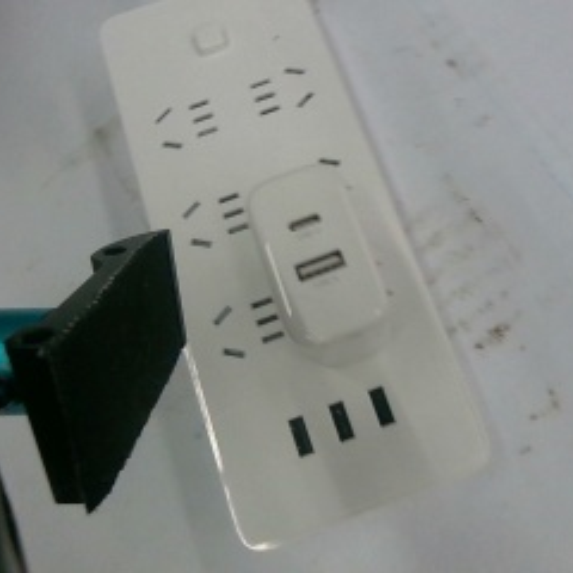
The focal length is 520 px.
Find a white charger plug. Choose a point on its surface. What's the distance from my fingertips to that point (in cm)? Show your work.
Where the fingertips would meet: pixel (388, 316), depth: about 11.2 cm
White charger plug: pixel (311, 239), depth: about 13.3 cm
Forward = object depth - fingertip depth = 13.3 - 11.2 = 2.1 cm
Right of the fingertips: about -1.8 cm
Down from the fingertips: about -1.8 cm
Straight-line distance = sqrt(forward^2 + right^2 + down^2) = sqrt(2.1^2 + (-1.8)^2 + (-1.8)^2) = 3.3 cm
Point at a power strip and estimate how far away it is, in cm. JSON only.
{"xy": [342, 419], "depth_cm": 17.0}
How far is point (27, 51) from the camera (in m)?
0.248
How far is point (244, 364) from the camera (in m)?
0.176
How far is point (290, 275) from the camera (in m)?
0.132
